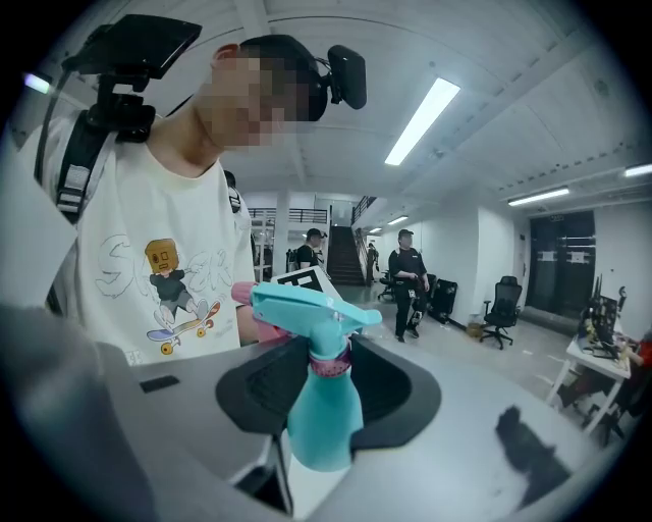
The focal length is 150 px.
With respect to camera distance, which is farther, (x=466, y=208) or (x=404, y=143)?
(x=466, y=208)

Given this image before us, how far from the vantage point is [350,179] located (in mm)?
3148

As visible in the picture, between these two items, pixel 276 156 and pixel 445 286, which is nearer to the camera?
pixel 276 156

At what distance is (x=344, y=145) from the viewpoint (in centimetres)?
205.3

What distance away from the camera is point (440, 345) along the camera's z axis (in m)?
2.062

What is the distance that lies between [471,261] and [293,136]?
3.845 m

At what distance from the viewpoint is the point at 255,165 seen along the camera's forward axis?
2.719 meters

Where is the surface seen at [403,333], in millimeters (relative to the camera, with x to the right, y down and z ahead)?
(1338, 1293, 2460)

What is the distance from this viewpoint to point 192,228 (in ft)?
0.561

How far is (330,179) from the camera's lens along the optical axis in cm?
327.0

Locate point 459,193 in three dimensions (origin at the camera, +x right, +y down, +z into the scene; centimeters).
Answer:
(289.5, -151.9, 264.1)

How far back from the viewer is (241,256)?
1.052 feet

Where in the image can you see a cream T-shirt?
(154,275)

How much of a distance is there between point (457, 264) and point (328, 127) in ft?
11.585

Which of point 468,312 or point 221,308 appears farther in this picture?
point 468,312

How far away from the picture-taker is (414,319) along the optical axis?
2.484 metres

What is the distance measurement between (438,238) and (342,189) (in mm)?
2673

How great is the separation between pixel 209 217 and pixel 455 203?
4.192m
